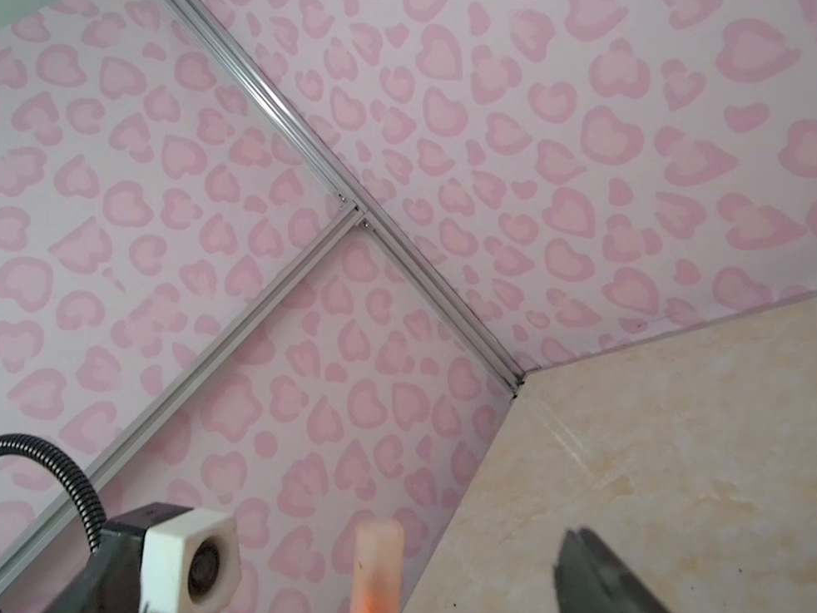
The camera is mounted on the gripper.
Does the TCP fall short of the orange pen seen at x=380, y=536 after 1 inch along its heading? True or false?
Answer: true
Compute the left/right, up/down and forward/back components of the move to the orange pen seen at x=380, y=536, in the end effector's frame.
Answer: It's 13 millimetres right, 67 millimetres down and 56 millimetres forward.
